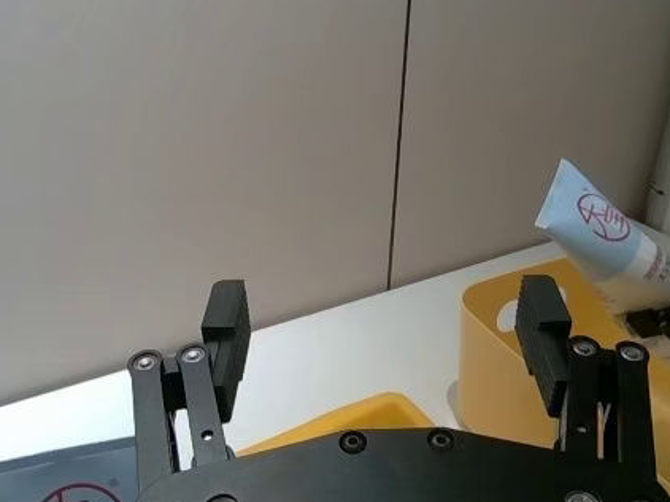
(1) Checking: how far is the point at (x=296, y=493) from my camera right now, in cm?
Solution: 11.3 centimeters
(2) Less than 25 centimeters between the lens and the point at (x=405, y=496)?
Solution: yep
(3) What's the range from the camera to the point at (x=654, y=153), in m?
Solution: 0.905 meters
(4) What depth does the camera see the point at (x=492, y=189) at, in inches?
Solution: 29.4 inches
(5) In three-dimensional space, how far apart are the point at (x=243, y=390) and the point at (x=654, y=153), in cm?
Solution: 70.9 centimeters
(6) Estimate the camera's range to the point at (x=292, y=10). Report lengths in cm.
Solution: 50.7 centimeters
